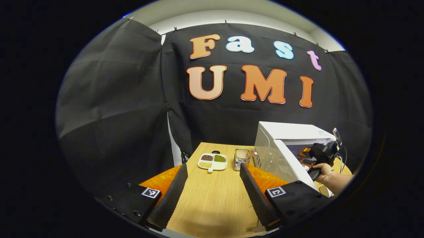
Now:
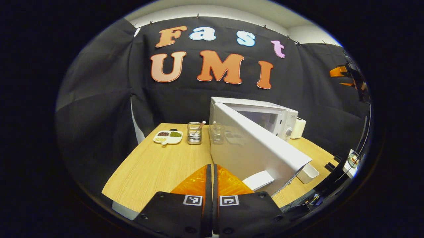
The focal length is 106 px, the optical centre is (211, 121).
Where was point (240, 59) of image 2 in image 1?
[283, 75]
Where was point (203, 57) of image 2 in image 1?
[245, 72]
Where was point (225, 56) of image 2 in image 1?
[268, 72]
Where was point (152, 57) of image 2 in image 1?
[188, 70]
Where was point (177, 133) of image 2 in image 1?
[221, 157]
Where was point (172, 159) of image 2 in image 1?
[219, 188]
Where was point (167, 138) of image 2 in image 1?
[212, 163]
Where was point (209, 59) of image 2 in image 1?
[252, 75]
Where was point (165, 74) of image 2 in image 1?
[205, 90]
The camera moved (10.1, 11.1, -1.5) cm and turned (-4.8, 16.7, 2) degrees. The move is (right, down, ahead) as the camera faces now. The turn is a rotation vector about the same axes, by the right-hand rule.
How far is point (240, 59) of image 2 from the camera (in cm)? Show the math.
In image 1: (283, 75)
Lens distortion: too large to triangulate
Depth ≈ 72.7 cm
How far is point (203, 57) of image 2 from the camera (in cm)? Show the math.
In image 1: (245, 72)
Lens distortion: too large to triangulate
Depth ≈ 69.8 cm
